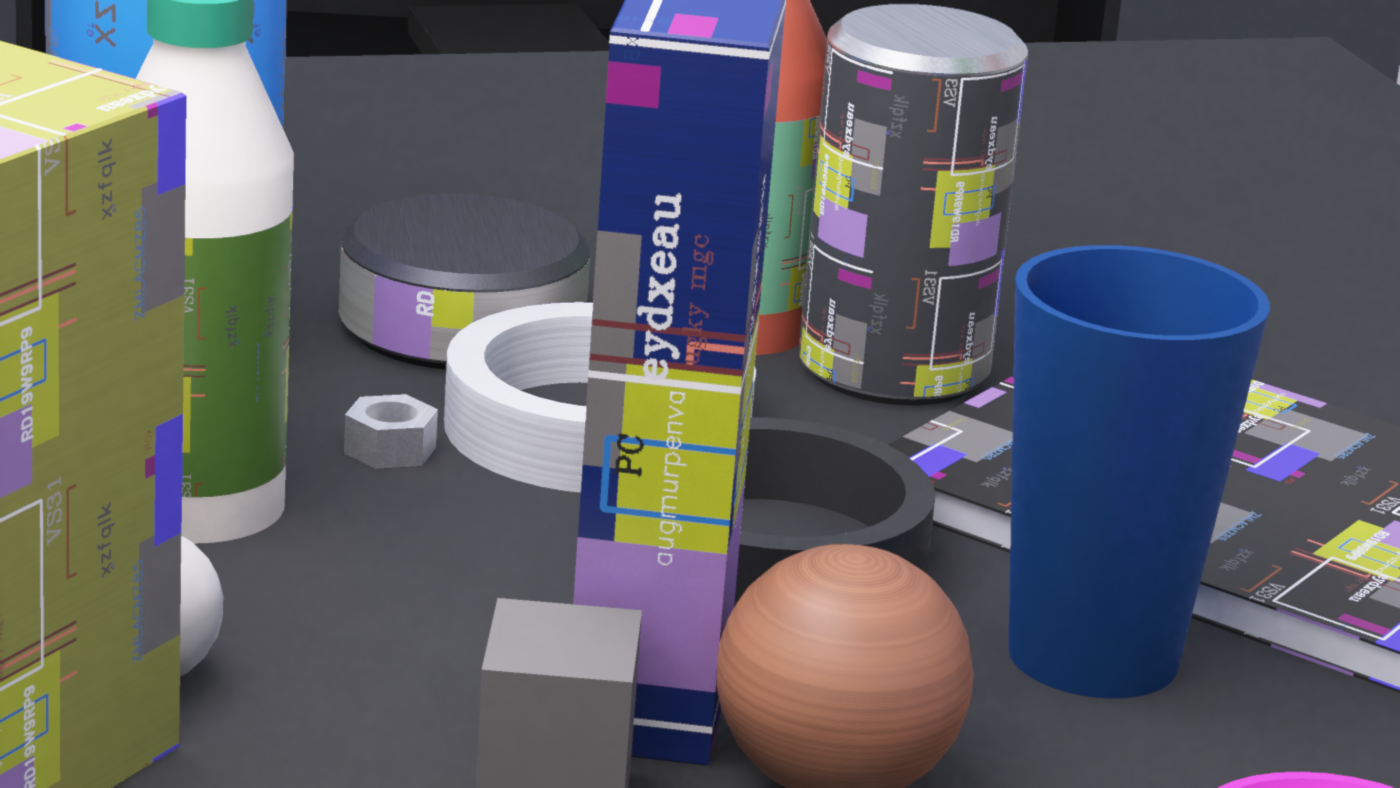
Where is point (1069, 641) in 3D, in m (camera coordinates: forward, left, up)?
(0.927, -0.103, -0.069)

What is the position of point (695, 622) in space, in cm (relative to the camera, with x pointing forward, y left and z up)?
(86.4, 0.1, -5.9)

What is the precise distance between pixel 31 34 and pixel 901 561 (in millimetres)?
1557

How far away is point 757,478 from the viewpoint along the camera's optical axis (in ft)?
3.39

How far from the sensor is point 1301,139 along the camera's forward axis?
140.7cm

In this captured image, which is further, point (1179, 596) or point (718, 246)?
point (1179, 596)

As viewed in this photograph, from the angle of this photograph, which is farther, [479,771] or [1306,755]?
[1306,755]

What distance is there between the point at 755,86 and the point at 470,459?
274mm

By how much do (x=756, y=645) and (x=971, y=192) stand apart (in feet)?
0.93

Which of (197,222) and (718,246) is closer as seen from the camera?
(718,246)

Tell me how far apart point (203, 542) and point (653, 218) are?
0.741ft

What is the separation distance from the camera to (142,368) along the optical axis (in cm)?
81.2

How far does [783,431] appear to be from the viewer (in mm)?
1028

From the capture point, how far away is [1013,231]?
1.28m

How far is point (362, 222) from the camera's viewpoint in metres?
1.14

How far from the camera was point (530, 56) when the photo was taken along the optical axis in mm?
1435

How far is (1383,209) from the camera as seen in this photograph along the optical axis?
133.2cm
